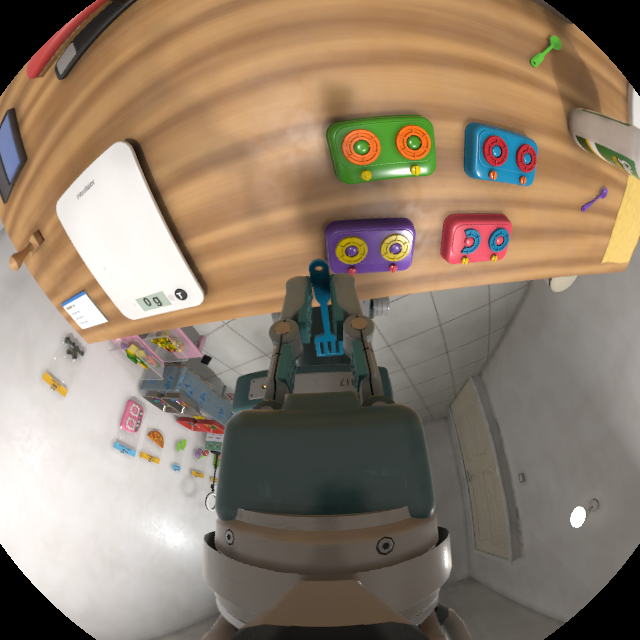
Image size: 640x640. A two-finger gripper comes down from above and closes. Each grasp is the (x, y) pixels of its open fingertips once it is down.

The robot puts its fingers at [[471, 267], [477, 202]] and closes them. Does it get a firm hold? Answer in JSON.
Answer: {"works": true}

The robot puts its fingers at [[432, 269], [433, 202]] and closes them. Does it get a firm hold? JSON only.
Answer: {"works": false, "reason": "misses"}

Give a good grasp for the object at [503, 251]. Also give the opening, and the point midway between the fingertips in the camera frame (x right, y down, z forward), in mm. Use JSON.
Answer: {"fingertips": [[470, 265], [481, 206]], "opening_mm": 78, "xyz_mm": [178, -94, 216]}

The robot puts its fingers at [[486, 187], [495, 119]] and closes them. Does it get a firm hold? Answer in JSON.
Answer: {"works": true}

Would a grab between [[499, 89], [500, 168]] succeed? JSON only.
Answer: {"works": false, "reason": "finger_hits_object"}

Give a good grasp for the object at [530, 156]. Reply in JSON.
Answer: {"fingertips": [[497, 189], [503, 120]]}

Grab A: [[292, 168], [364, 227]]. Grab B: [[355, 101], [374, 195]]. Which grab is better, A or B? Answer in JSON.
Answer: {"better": "B", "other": "misses"}

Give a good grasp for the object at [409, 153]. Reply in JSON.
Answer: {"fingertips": [[376, 105], [388, 188]]}

